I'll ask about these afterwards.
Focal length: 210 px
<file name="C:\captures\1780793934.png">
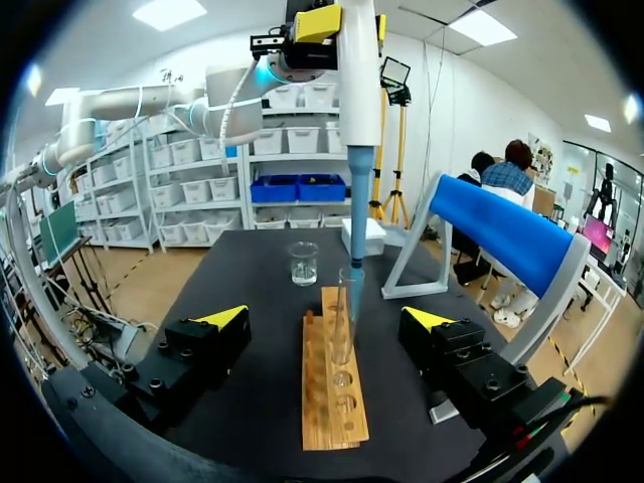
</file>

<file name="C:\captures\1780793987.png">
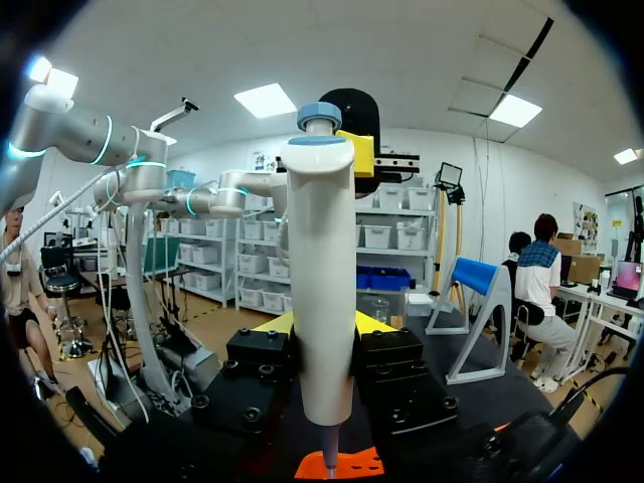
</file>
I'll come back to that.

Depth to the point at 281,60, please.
146 cm.
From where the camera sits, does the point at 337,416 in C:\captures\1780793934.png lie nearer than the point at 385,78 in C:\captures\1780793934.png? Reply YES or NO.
YES.
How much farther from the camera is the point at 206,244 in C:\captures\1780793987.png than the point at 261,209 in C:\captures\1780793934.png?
92 cm.
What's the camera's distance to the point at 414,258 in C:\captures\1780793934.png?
57 cm.
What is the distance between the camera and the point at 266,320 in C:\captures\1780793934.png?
37 cm.
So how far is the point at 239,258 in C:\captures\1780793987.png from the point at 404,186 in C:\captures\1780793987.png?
230 cm.
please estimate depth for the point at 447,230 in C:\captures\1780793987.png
242 cm.
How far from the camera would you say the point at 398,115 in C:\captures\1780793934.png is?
207 cm.
